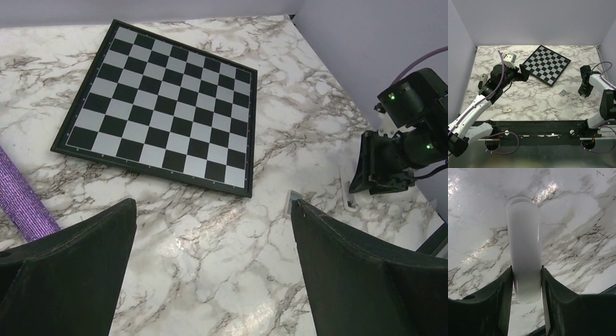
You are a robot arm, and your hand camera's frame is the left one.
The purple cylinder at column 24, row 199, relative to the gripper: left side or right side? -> left
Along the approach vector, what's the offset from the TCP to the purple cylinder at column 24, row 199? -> 10.9 centimeters
